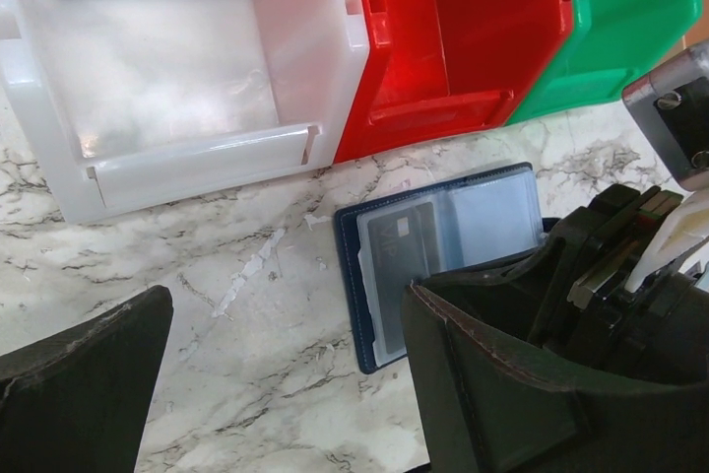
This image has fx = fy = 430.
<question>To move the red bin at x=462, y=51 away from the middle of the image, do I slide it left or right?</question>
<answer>right</answer>
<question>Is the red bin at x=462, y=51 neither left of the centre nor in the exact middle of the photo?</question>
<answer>yes</answer>
